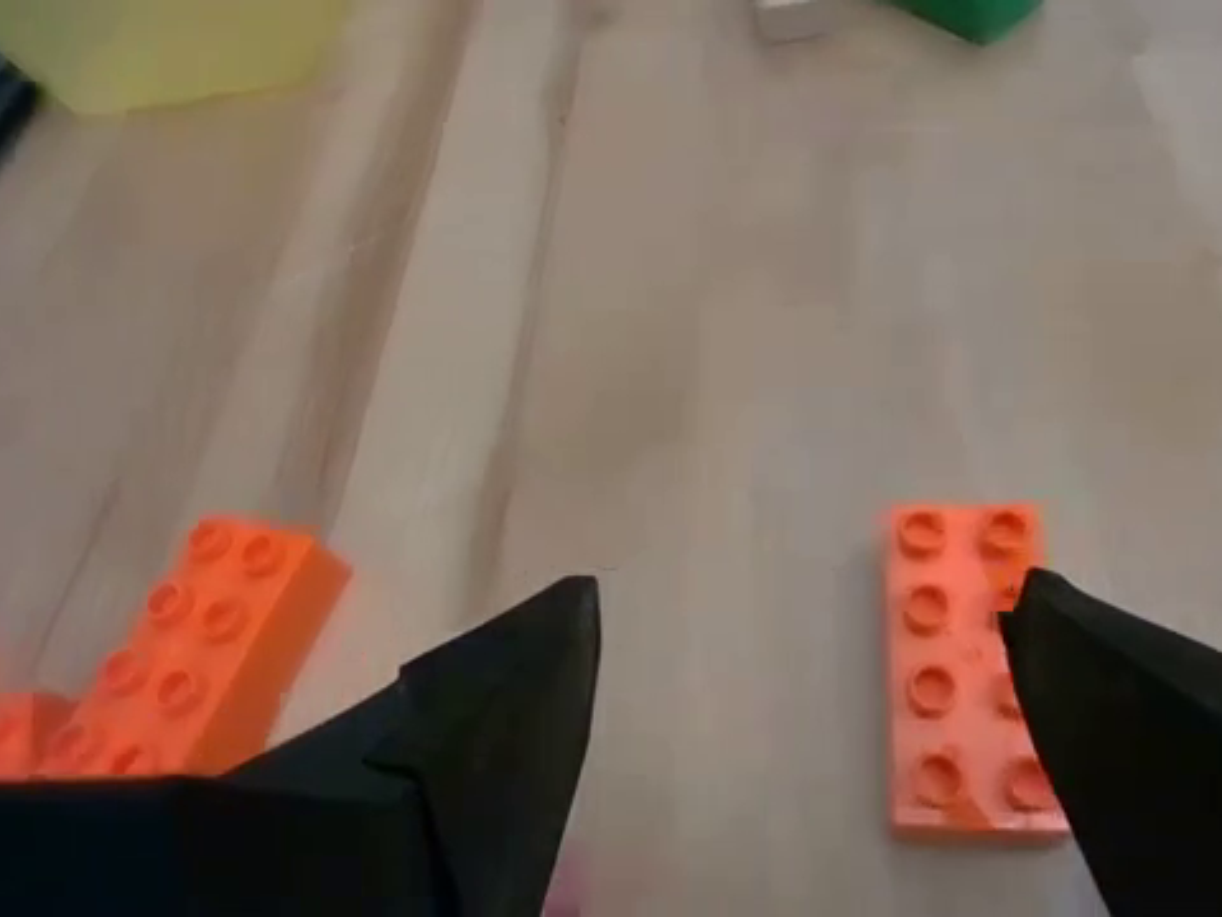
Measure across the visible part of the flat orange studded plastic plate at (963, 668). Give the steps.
Real size ~ 6.3 cm
Edges: (972, 506), (979, 840)
Size in pixels = sqrt((979 - 972)**2 + (840 - 506)**2) = 334 px
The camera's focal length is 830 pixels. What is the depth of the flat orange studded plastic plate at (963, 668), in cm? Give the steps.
Depth = focal length * real size / size in pixels = 830 * 6.3 / 334 = 15.7 cm
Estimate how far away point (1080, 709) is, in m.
0.09
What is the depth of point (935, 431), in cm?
20.4
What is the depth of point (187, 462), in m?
0.23
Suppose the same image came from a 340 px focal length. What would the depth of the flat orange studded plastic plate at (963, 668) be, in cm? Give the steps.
Depth = focal length * real size / size in pixels = 340 * 6.3 / 334 = 6.4 cm
